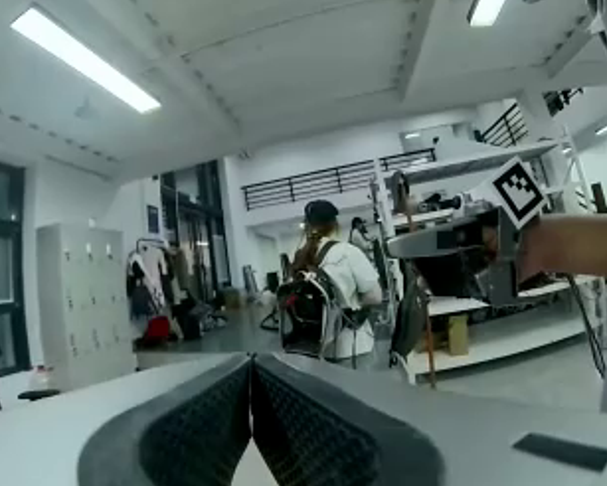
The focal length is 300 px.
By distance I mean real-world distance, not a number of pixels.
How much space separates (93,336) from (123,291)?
0.673m

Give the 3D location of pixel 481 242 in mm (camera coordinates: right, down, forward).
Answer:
(204, 2, 330)

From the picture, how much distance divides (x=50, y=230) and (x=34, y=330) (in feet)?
3.602

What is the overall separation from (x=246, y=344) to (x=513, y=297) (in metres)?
3.860

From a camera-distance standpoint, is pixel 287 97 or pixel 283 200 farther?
pixel 283 200

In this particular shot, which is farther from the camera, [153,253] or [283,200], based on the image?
[283,200]

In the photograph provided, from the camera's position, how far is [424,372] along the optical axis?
253.7cm

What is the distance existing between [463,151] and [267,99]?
703.4 centimetres

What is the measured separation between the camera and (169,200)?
5.126 metres

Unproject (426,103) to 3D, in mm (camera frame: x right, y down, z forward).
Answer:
(1396, -1495, 3050)

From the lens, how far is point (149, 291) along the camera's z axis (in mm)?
3687

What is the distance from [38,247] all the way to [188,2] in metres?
2.675

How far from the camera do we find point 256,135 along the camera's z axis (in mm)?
3339

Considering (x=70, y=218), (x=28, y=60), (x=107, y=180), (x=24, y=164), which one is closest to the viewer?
(x=28, y=60)

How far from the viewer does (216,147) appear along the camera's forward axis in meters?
3.420

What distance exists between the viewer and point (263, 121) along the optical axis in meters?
3.318

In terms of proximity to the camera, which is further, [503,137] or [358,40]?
[503,137]

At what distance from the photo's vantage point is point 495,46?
242.4 centimetres

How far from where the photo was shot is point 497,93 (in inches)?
115.51

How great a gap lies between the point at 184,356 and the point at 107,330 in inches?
39.71

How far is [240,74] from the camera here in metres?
2.373

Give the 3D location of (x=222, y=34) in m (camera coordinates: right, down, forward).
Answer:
(-0.553, -1.529, 1.819)

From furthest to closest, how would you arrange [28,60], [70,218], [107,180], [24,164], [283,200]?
[283,200] > [107,180] > [70,218] > [24,164] > [28,60]
